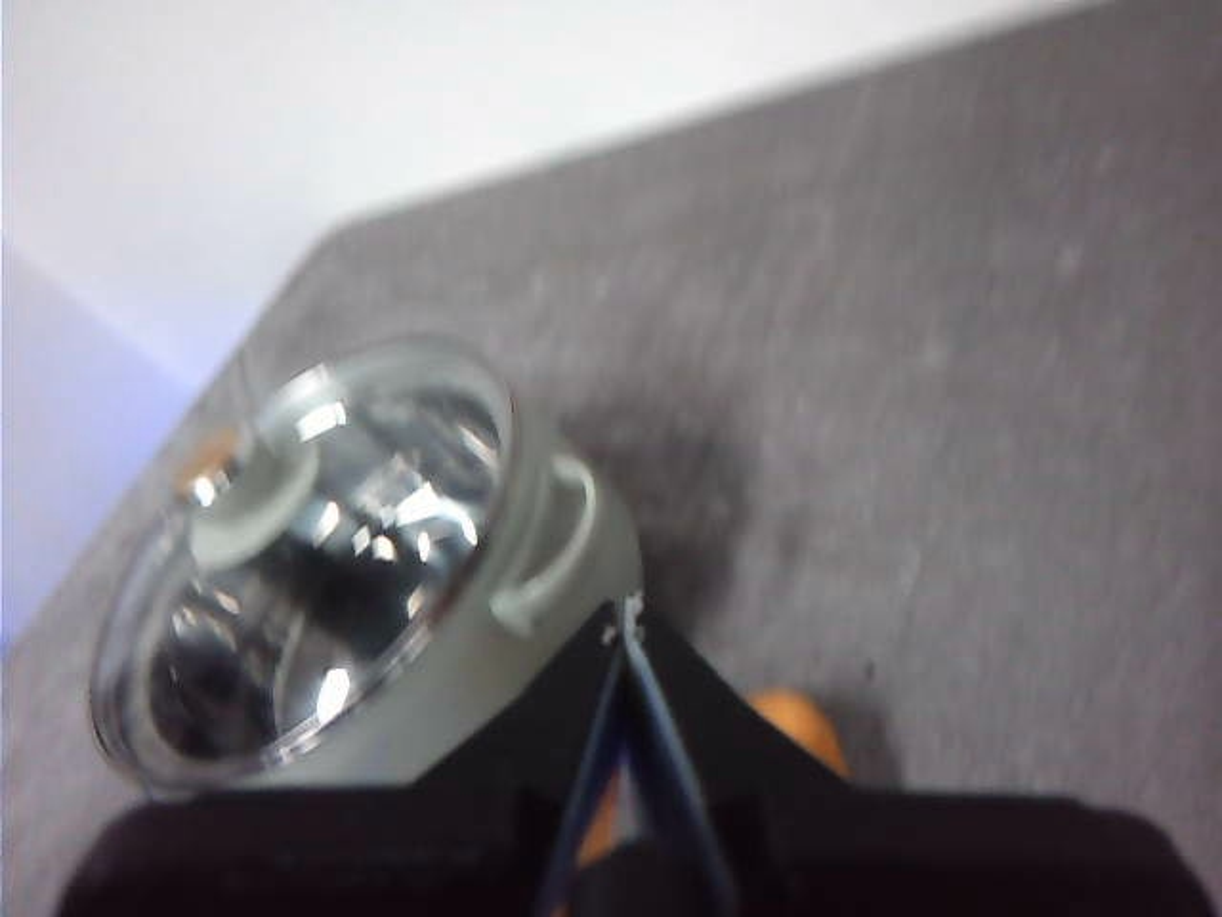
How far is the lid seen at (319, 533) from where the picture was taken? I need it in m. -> In camera coordinates, the lid seen at (319, 533) has a depth of 0.490 m.
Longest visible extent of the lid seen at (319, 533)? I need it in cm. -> End to end, the lid seen at (319, 533) spans about 23.1 cm.
